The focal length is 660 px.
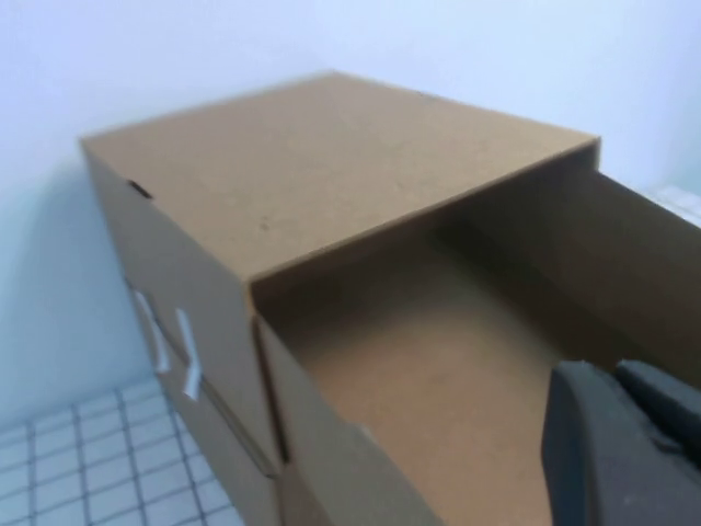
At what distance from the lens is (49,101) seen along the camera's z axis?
550 mm

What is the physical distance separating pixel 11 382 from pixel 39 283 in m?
0.119

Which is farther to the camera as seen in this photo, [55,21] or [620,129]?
[620,129]

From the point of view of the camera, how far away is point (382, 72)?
0.656m

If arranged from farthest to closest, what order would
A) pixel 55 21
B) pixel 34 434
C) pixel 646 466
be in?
pixel 34 434 > pixel 55 21 > pixel 646 466

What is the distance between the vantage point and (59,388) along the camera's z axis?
2.314 feet

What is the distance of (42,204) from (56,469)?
0.871ft

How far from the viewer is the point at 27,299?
64.1 cm

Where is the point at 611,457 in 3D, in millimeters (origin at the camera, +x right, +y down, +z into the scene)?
(33, 24, 86)

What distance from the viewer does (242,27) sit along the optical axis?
22.75 inches

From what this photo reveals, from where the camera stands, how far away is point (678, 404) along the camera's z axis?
3.86 inches

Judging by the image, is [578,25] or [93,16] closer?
[93,16]

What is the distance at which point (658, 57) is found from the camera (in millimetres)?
812

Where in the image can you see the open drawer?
(438, 373)

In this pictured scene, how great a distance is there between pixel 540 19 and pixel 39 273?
0.565 metres

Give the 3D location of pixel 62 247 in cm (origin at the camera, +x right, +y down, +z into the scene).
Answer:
(-27.2, -2.1, 62.9)

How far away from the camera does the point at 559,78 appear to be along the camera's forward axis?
75.8 cm

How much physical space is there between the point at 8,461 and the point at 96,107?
0.381 metres
